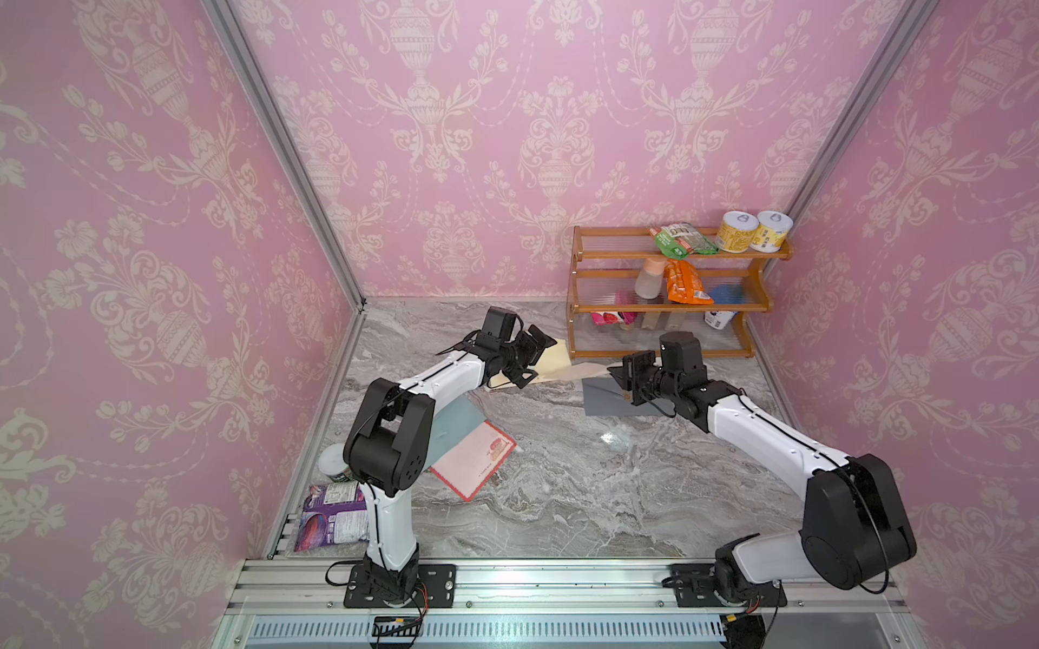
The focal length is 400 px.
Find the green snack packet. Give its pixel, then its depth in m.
(679, 239), 0.892 m
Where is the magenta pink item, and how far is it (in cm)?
(598, 317), 110.6 cm
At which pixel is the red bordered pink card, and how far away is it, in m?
(485, 449), 0.930 m
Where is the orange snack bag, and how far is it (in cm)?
(684, 285), 100.2 cm
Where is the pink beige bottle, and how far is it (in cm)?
(648, 283), 100.0 cm
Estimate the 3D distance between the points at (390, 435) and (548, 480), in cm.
45.3
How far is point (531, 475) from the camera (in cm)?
89.2
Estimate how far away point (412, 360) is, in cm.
109.0
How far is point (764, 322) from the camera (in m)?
1.169
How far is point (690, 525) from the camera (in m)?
0.825
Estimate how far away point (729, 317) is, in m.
1.087
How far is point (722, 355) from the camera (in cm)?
108.1
